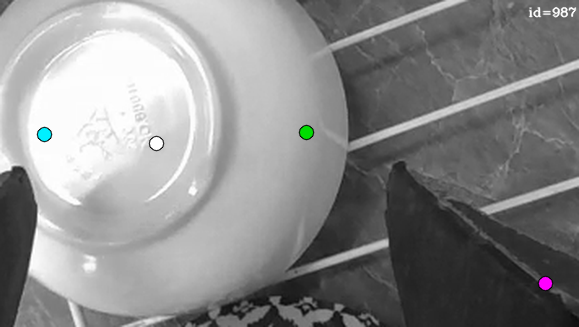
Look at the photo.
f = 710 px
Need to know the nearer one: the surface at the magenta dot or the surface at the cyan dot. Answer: The surface at the magenta dot.
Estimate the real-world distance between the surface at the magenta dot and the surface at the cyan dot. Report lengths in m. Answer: 0.120 metres.
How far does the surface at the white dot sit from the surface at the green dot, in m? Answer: 0.038 metres.
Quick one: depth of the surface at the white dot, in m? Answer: 0.162 metres.
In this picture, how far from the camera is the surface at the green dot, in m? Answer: 0.177 metres.
